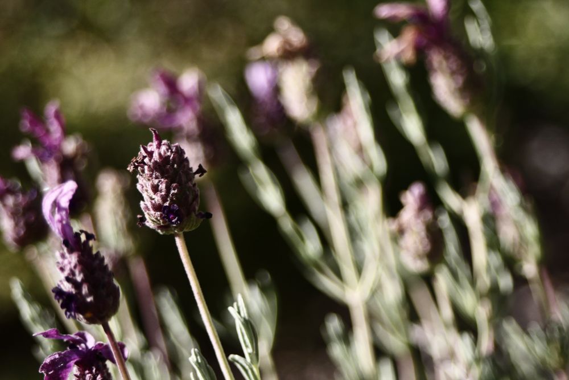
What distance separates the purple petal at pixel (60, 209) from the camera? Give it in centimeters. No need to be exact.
Close to 26 centimeters.
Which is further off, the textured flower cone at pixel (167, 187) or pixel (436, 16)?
Pixel (436, 16).
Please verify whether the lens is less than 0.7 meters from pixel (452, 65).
Yep.
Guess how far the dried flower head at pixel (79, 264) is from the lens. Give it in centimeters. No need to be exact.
It's 26 centimeters away.
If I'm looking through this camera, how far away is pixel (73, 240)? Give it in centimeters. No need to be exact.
Approximately 26 centimeters.
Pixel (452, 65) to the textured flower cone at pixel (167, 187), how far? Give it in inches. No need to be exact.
Roughly 6 inches.
